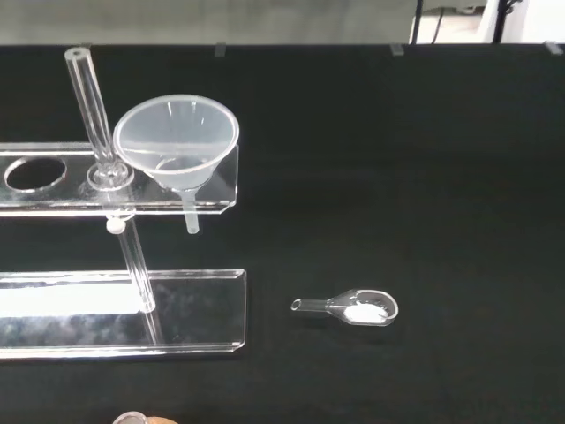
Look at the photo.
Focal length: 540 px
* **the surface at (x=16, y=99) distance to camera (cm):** 82.1
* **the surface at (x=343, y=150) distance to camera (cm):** 75.2
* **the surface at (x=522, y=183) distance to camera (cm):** 71.1
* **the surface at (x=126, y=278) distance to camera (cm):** 58.0
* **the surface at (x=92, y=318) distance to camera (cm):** 54.3
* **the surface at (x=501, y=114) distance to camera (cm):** 82.4
